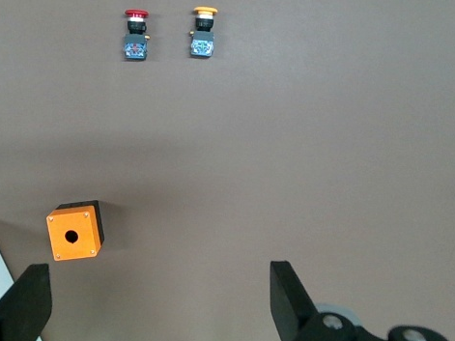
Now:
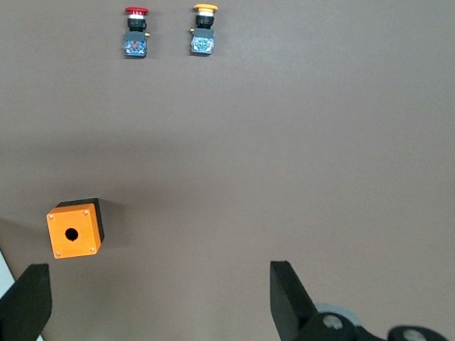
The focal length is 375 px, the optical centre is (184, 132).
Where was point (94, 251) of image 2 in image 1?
[94, 253]
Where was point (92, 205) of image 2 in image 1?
[92, 207]
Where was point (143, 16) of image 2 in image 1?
[143, 19]
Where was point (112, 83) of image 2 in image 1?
[112, 85]
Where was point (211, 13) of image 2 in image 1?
[210, 15]
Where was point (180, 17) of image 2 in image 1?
[180, 20]
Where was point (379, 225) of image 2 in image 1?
[378, 227]
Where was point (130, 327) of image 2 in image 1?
[130, 330]
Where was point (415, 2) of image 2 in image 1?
[414, 5]
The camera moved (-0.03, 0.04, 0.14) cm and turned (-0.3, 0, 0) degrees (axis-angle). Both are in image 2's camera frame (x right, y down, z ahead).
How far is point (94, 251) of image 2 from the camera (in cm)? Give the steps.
Match in image 1: (94, 253)
Lens distortion: small
Corrected for the turn = (94, 253) rotated by (0.3, 0, 0) degrees = (94, 251)
Shift in x = 94 - 94 = 0 px, too small to triangulate
Estimated depth: about 61.2 cm
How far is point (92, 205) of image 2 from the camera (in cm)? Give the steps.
Match in image 1: (92, 207)
Lens distortion: small
Corrected for the turn = (92, 207) rotated by (0.3, 0, 0) degrees = (92, 205)
Shift in x = 92 - 92 = 0 px, too small to triangulate
Estimated depth: about 63.1 cm
